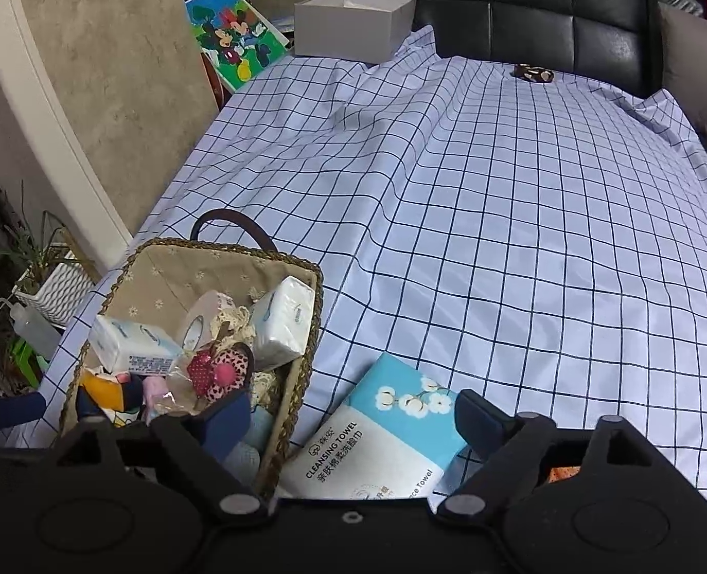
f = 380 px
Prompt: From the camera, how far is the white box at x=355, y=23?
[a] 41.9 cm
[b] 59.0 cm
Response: b

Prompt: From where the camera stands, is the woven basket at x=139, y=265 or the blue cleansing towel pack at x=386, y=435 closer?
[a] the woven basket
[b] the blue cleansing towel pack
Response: b

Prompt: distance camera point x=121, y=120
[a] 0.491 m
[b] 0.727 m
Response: a

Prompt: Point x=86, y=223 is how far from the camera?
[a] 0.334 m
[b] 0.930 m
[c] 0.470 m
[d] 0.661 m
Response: c

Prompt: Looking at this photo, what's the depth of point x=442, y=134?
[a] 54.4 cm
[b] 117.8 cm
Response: a

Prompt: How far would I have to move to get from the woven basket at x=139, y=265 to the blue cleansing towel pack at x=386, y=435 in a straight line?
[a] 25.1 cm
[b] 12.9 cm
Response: a

